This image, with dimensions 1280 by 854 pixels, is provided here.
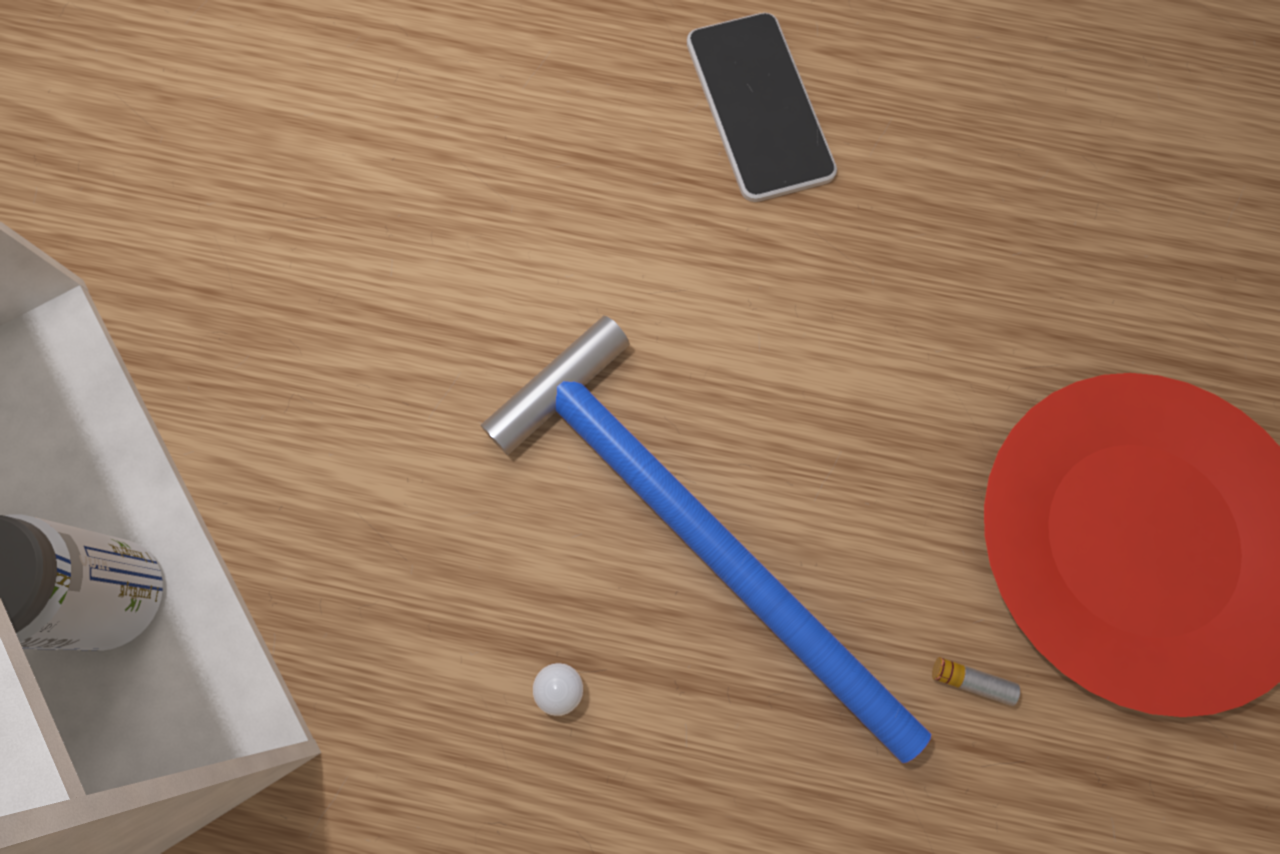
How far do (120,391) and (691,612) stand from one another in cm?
40.2

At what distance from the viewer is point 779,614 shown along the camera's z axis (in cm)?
53.0

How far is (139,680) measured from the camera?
52.8cm

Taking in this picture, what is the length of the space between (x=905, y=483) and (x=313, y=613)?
0.391 meters

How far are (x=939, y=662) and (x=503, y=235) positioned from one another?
0.407 metres

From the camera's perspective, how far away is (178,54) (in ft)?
2.145

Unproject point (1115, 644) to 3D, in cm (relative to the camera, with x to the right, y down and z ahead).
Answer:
(29.7, 13.6, 54.5)

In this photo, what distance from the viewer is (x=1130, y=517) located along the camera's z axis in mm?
570

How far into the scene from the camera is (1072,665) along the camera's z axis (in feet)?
1.755

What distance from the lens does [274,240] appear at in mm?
615

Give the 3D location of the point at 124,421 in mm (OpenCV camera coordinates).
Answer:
(-337, -4, 570)

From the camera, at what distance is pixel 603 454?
560mm

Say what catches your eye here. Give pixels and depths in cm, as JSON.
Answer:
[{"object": "phone", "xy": [760, 107], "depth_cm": 64.1}, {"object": "battery", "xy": [976, 681], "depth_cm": 53.2}]

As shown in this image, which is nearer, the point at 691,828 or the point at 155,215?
the point at 691,828

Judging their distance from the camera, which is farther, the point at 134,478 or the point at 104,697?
the point at 134,478

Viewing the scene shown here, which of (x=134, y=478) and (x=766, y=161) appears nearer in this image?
(x=134, y=478)

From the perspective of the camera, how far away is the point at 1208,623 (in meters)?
0.553

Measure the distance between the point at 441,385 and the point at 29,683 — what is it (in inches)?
12.39
